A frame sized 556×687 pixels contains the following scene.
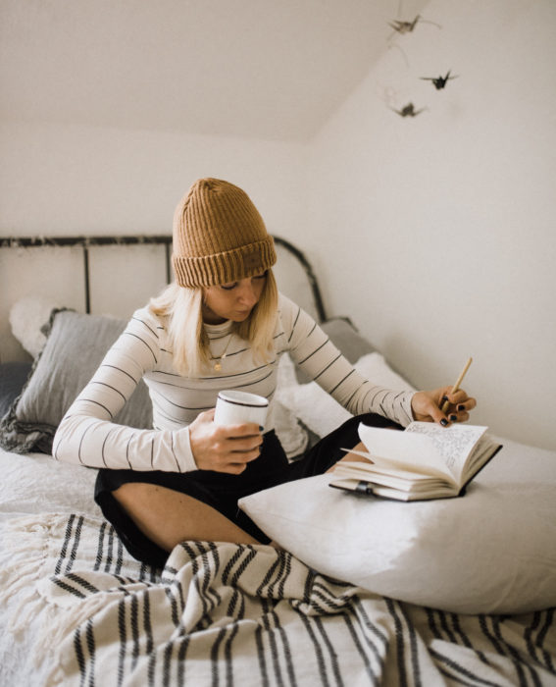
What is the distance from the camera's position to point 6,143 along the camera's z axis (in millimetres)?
1839

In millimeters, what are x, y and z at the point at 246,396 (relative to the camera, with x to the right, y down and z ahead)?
(-50, 86, 815)

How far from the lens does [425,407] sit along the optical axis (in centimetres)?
107

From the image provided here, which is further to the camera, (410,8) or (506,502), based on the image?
(410,8)

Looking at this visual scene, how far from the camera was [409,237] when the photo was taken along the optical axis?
1.77m

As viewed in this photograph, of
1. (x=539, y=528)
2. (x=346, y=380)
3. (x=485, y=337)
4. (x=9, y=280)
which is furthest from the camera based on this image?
(x=9, y=280)

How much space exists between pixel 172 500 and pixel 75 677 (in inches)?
12.1

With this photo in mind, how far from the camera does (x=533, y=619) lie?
0.78m

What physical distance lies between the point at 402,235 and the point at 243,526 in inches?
47.1

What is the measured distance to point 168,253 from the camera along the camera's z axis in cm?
213

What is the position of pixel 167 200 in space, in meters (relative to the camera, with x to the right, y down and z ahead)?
(-0.45, -0.59, 2.08)

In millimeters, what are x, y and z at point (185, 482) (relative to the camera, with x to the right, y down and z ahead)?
(-177, 267, 976)

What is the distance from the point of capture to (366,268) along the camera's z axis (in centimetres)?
206

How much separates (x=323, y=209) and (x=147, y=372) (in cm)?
143

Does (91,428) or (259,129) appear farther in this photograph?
(259,129)

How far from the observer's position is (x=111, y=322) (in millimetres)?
1679

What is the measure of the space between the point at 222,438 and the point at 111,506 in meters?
0.28

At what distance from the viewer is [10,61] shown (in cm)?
161

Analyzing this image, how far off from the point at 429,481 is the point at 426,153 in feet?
3.97

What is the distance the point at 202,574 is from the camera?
0.80 meters

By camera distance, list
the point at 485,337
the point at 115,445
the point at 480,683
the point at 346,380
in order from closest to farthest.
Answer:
the point at 480,683, the point at 115,445, the point at 346,380, the point at 485,337

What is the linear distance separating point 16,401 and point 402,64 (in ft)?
5.44

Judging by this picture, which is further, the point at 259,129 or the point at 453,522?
the point at 259,129
